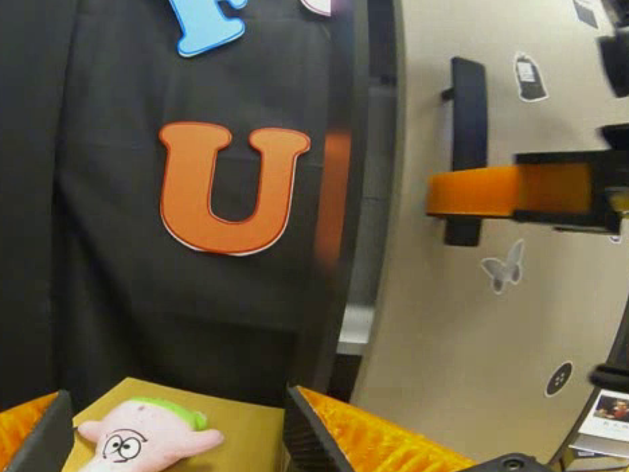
Depth-wise, the pink plush toy at (141, 440) or the spot at pixel (172, 195): which comes first?
=> the pink plush toy at (141, 440)
I want to know how far the spot at pixel (54, 182) is from the camera. A rough figure will do.
=> approximately 35 inches
From the camera's point of view, is the spot at pixel (405, 449) more than 10 inches away? Yes or no?
=> no
I'm trying to figure out if the spot at pixel (27, 98) or the spot at pixel (74, 113) is closer to the camera. Which?
=> the spot at pixel (27, 98)
Quick one: depth of the spot at pixel (265, 457)? A rough figure will do.
=> approximately 26 inches
